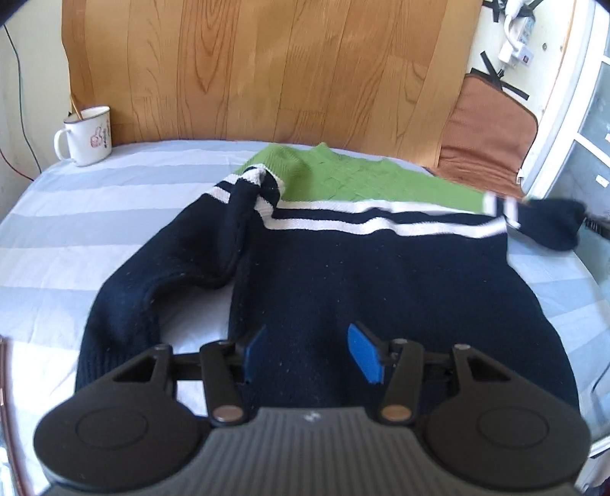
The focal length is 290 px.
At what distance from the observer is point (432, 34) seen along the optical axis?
39.1 cm

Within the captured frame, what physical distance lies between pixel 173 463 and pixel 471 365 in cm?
8.9

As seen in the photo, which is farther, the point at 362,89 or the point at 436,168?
the point at 436,168

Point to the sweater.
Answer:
[343,275]

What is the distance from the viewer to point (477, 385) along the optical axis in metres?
0.06

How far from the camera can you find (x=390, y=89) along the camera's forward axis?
19.09 inches

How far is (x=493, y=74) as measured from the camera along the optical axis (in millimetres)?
468

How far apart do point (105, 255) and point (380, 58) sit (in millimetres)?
549

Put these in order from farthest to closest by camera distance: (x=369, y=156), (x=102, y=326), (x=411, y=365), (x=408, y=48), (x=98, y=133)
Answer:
1. (x=369, y=156)
2. (x=408, y=48)
3. (x=98, y=133)
4. (x=102, y=326)
5. (x=411, y=365)

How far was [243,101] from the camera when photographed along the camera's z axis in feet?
1.49

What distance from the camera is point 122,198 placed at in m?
0.31

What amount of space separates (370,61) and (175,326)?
1.763ft

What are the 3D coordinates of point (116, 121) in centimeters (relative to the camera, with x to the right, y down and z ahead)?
(-37.7, -27.2, 40.8)

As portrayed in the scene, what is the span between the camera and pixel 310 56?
0.41m

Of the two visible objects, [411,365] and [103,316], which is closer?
[411,365]

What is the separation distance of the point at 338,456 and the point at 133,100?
585 millimetres

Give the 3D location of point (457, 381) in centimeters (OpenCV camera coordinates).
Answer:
(4.2, 3.4, 6.9)

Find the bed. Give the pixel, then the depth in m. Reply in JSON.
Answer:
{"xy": [76, 237], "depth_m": 0.246}

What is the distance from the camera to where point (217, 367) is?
0.08 metres

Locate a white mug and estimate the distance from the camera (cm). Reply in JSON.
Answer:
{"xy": [86, 136], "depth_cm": 34.4}
